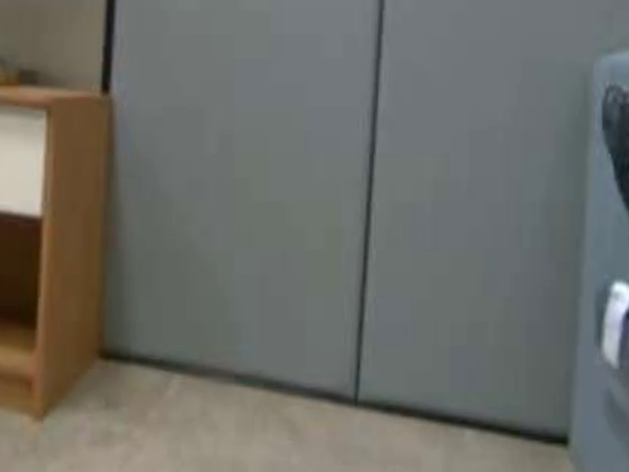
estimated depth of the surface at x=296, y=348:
1.5 m
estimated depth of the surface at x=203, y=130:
1.5 m
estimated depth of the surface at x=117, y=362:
1.6 m
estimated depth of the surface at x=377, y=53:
1.5 m
